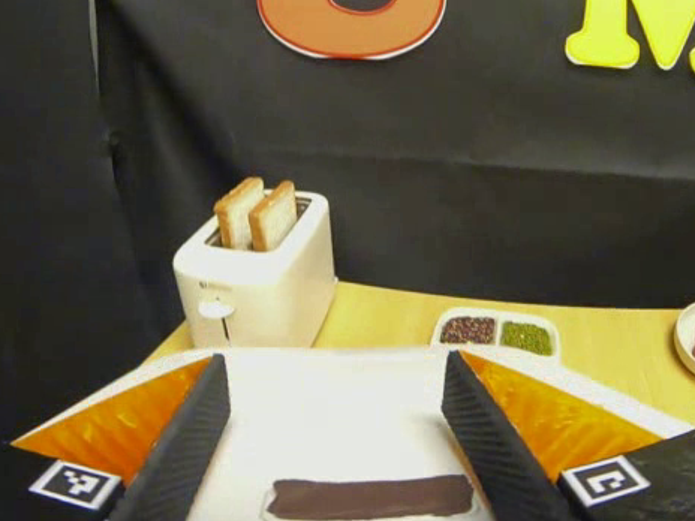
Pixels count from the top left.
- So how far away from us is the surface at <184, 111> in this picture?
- About 69.0 centimetres
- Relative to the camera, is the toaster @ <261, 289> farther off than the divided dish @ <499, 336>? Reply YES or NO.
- NO
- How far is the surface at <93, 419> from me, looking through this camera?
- About 10.8 centimetres
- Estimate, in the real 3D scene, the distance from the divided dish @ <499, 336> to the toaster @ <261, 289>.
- About 31.2 centimetres
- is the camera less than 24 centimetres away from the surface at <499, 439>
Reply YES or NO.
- YES
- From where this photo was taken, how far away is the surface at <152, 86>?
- About 67.6 centimetres
